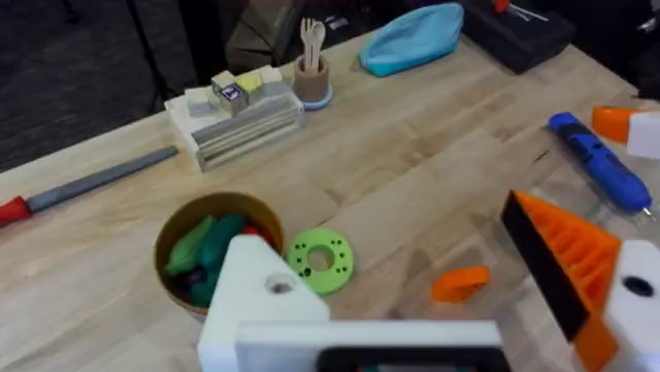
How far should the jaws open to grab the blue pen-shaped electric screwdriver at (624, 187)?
About 1.9 in
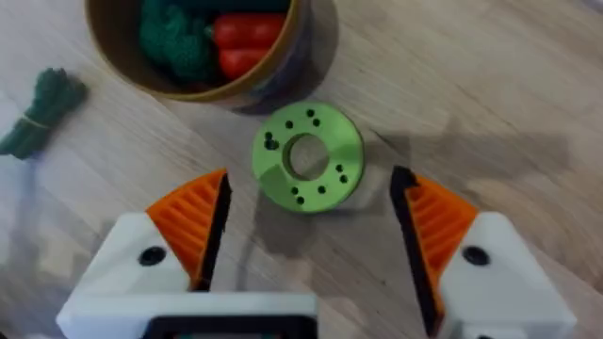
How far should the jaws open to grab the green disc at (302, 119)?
About 3.5 in
